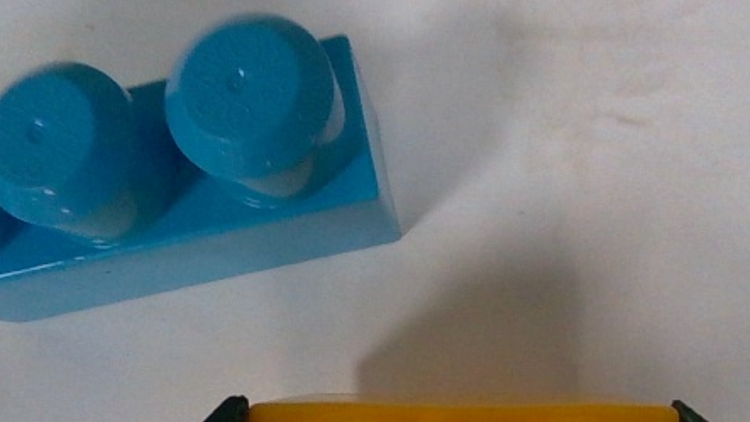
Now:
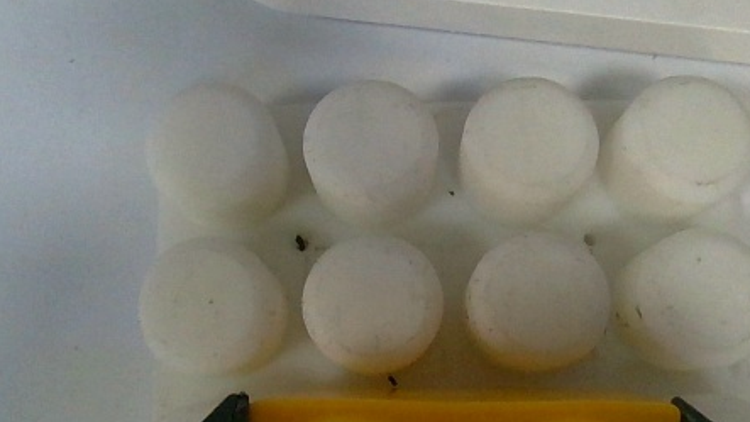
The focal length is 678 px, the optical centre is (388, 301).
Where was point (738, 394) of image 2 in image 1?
out of view
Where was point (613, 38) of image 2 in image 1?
out of view
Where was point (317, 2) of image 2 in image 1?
out of view
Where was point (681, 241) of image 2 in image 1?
out of view
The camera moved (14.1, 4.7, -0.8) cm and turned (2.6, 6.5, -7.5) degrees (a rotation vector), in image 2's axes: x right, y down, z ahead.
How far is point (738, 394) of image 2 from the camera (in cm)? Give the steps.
In image 1: out of view, so can't triangulate
Depth ~ 13.1 cm
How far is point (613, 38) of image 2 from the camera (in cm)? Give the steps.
In image 1: out of view, so can't triangulate
Depth ~ 15.6 cm
